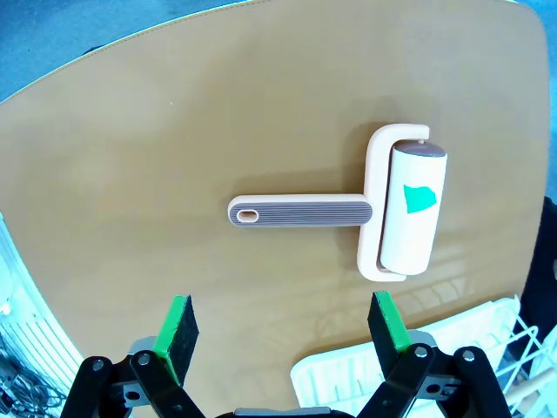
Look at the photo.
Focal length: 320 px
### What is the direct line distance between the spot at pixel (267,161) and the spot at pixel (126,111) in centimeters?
11.7 cm

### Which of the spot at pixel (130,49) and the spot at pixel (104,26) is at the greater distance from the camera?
the spot at pixel (104,26)

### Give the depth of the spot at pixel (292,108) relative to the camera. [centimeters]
22.3 cm

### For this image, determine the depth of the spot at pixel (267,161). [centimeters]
23.8 cm

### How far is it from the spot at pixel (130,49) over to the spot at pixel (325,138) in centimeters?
16.5 cm

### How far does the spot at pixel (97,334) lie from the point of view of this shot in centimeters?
30.3 cm

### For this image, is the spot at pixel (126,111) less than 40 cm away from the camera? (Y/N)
Y

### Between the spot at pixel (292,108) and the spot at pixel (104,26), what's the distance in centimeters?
100.7 cm

